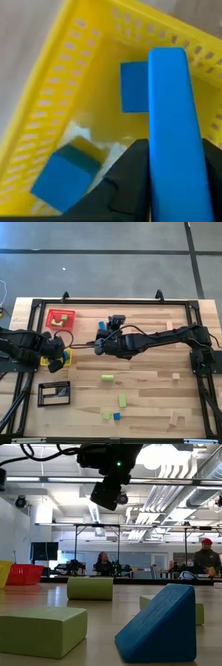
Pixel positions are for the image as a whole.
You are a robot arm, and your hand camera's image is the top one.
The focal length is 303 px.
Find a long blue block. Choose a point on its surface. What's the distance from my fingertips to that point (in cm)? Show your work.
Where the fingertips would meet: at (171, 155), depth ≈ 11.0 cm
Long blue block: at (176, 156), depth ≈ 8.2 cm
Forward = object depth − fingertip depth = 8.2 − 11.0 = -2.8 cm
Right of the fingertips ≈ -0.1 cm
Down from the fingertips ≈ -0.5 cm
Distance = √(forward² + right² + down²) = √((-2.8)² + (-0.1)² + (-0.5)²) = 2.8 cm
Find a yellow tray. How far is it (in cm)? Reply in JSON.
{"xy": [65, 109], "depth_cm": 20.2}
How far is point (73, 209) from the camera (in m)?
0.062
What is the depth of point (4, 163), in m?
0.159
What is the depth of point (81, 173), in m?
0.180
